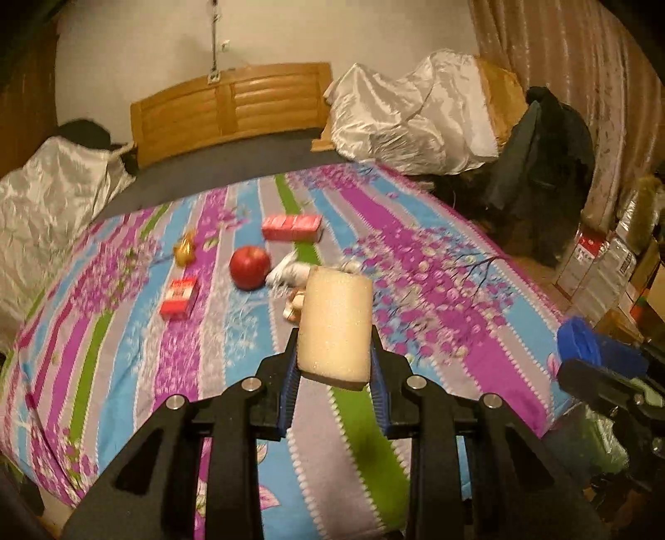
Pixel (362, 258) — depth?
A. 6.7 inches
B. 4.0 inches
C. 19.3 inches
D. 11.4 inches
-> C
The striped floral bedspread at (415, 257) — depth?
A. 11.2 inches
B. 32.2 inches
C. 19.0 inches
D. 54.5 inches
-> C
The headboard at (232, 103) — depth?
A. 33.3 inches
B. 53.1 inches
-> B
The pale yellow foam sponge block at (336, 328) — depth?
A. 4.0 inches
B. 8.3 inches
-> A
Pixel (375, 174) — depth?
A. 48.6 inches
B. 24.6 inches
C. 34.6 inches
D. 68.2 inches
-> C
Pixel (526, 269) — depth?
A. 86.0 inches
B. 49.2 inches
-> B
